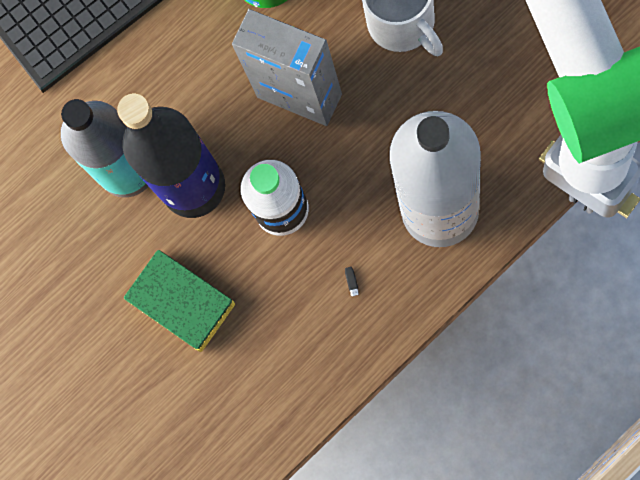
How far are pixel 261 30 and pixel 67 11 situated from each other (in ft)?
1.066

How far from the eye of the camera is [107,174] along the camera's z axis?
155.7 cm

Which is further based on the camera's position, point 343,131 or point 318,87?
point 343,131

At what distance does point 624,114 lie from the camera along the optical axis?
3.808 feet

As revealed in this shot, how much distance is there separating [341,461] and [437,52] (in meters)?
0.949

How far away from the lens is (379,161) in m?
1.636

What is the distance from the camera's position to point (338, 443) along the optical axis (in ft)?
7.732

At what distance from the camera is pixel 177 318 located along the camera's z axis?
159.5 centimetres

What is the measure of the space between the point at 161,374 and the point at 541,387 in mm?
914

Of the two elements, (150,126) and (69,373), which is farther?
(69,373)

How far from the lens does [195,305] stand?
5.236 ft

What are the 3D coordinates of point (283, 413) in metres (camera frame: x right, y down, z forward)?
(-0.041, 0.193, 1.587)

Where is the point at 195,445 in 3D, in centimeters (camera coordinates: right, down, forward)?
(-13.8, 22.8, 159.0)

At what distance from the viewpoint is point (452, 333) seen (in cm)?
237.5

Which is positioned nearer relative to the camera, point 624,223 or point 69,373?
point 69,373

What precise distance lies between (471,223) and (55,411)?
51.3 cm

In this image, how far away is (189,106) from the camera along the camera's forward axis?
1.674 meters
